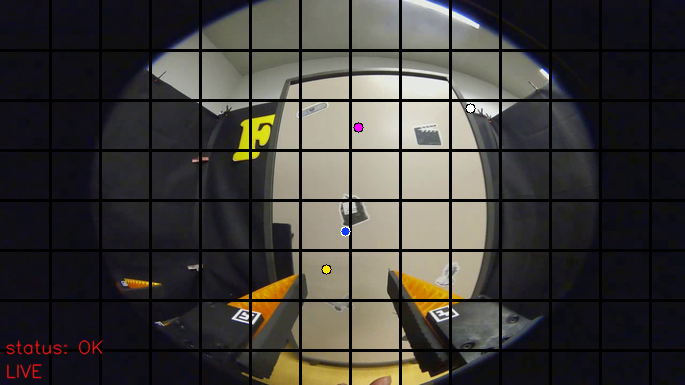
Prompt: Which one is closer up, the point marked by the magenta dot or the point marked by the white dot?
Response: the point marked by the magenta dot

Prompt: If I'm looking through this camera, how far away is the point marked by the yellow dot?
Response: 0.216m

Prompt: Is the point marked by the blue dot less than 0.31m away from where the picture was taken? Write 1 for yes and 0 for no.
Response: 1

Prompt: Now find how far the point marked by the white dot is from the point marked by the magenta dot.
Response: 1.103m

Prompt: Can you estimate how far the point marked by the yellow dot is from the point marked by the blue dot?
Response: 0.068m

